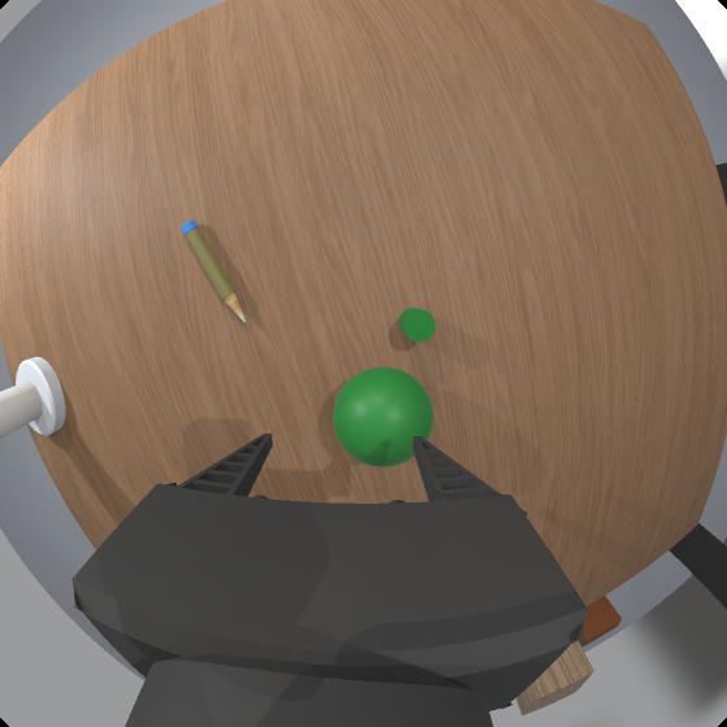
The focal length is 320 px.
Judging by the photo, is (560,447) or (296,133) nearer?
(296,133)

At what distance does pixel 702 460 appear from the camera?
28.6 cm

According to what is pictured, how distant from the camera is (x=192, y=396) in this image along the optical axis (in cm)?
23.6

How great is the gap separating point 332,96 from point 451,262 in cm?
16.6

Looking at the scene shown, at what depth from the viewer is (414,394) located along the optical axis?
185mm

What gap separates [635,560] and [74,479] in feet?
2.804

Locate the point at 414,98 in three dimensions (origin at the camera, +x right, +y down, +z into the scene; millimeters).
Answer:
(41, -212, 188)

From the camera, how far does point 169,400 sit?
0.236 metres

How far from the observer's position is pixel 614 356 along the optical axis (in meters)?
0.239

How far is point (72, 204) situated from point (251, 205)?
0.698 feet

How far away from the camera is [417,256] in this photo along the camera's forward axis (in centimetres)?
21.8

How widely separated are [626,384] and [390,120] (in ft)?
1.088

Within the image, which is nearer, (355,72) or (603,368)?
(355,72)

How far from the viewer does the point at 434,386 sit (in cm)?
23.9

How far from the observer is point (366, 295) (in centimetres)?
22.3

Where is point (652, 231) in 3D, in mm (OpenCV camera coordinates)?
(303, -138, 212)
